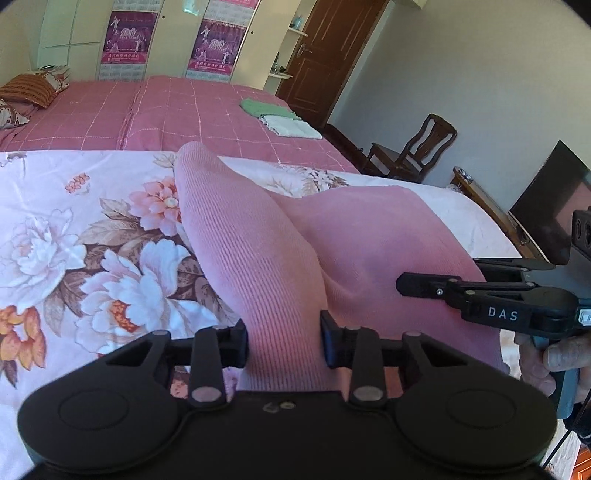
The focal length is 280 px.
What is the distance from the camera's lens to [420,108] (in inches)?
85.04

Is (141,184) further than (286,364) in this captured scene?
Yes

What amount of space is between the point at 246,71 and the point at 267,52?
249 millimetres

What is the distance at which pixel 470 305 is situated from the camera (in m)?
0.157

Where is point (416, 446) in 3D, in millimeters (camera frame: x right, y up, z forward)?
(28, -43, 44)

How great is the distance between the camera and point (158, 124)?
87.1 centimetres

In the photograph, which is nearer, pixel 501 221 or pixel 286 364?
pixel 286 364

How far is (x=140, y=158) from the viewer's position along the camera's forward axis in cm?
30.8

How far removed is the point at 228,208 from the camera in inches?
6.62

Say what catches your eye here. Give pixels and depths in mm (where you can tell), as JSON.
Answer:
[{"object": "pink ribbed knit garment", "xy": [351, 243]}, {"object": "pink checked bed cover", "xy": [192, 110], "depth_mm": 1076}, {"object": "wooden chair", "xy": [417, 147], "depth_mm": 2242}, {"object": "floral quilt", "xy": [92, 228], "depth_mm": 217}, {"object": "folded white cloth", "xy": [292, 127], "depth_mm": 1260}, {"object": "folded green cloth", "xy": [266, 108], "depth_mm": 1312}]

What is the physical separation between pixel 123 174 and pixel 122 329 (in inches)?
7.75

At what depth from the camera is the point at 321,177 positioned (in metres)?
0.449

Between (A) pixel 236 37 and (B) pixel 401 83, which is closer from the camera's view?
(A) pixel 236 37

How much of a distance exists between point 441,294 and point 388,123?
2872 mm

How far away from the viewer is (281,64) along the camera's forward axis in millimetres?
2328

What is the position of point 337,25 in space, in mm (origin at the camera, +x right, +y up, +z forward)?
(523, 2415, 2170)

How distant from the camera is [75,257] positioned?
0.629 feet

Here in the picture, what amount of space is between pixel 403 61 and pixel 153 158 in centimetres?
297.0
